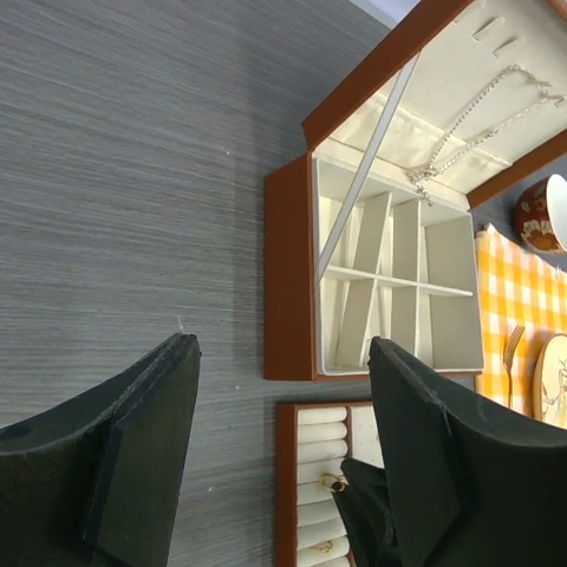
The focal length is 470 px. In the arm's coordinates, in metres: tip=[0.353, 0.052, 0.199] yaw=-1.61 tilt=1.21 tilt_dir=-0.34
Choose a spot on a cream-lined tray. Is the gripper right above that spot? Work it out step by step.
Cream-lined tray: pixel (317, 434)
Spot straight below the gripper: (104, 367)
Error right in the picture ≈ 0.163 m
Error up in the picture ≈ -0.047 m
Picture right, in the arm's axes = (cos(yaw), sin(yaw)) = (cos(-1.61), sin(-1.61)) = (-0.039, -0.999)
Picture up, in the arm's axes = (-sin(yaw), cos(yaw)) = (0.999, -0.039)
Move = error right · picture right + error up · picture up = 0.163 · (-0.039, -0.999) + (-0.047) · (0.999, -0.039) = (-0.053, -0.161) m
Goal = tip + move = (0.353, 0.052) + (-0.053, -0.161) = (0.300, -0.109) m
Distance to move = √((-0.053)² + (-0.161)²) = 0.169 m
Lined up (within 0.02 m)? 0.169 ≥ 0.02, so no
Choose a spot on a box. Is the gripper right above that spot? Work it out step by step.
Box: pixel (482, 89)
Spot straight below the gripper: (104, 367)
Error right in the picture ≈ 0.212 m
Error up in the picture ≈ 0.207 m
Picture right, in the arm's axes = (cos(yaw), sin(yaw)) = (cos(-1.61), sin(-1.61)) = (-0.039, -0.999)
Picture up, in the arm's axes = (-sin(yaw), cos(yaw)) = (0.999, -0.039)
Move = error right · picture right + error up · picture up = 0.212 · (-0.039, -0.999) + 0.207 · (0.999, -0.039) = (0.199, -0.220) m
Goal = tip + move = (0.353, 0.052) + (0.199, -0.220) = (0.552, -0.168) m
Distance to move = √(0.199² + (-0.220)²) = 0.297 m
Lined up (within 0.02 m)? 0.297 ≥ 0.02, so no
